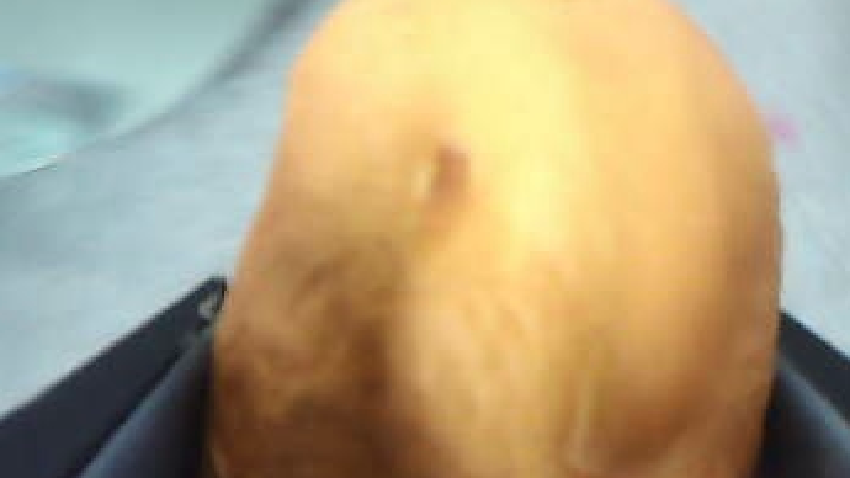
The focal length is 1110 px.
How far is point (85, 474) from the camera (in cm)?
8.5
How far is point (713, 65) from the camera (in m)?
0.10
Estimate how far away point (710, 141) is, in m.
0.10
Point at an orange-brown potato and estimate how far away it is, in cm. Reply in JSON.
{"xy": [496, 346], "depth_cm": 8.4}
